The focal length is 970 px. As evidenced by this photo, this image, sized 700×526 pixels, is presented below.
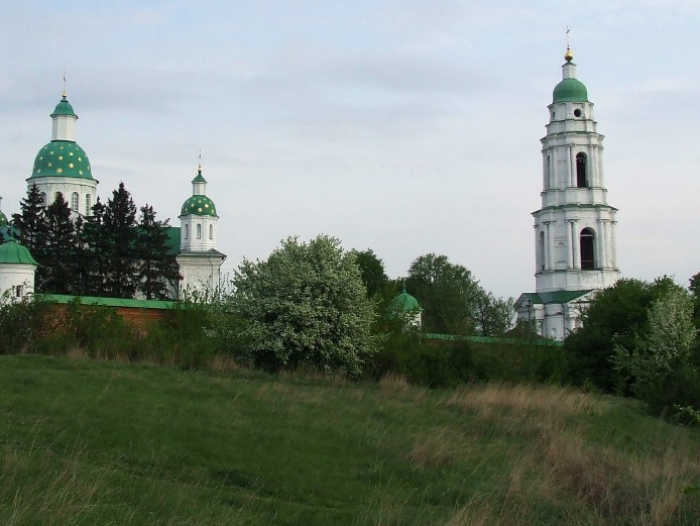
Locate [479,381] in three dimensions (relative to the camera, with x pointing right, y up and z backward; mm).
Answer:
(4110, -3748, -31019)

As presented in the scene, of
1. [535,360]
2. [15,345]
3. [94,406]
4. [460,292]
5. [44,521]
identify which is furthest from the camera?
[460,292]

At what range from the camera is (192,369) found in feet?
77.0

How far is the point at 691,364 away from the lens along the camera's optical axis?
33.4 metres

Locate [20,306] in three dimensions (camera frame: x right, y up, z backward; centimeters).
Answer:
(-1014, -134, -2946)

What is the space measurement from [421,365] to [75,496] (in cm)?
2390

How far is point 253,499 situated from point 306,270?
1839 centimetres

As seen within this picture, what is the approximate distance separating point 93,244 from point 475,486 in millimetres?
41313

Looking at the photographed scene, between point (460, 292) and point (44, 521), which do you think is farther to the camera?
point (460, 292)

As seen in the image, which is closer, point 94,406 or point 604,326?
point 94,406

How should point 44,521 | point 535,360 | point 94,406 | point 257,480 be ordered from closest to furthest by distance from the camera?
1. point 44,521
2. point 257,480
3. point 94,406
4. point 535,360

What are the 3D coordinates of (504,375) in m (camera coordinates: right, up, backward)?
(5.20, -3.76, -32.84)

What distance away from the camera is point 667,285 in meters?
37.8

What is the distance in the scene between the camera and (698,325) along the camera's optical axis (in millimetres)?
35972

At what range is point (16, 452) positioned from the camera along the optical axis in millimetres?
10048

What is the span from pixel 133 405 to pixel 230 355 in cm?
1301

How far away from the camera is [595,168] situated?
67.3 metres

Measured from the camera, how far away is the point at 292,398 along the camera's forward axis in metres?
18.1

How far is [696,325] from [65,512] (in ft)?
105

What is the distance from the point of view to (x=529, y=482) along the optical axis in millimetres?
11982

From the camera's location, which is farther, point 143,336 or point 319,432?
point 143,336

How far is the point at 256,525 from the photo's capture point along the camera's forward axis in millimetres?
8748

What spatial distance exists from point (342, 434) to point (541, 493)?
3779 millimetres
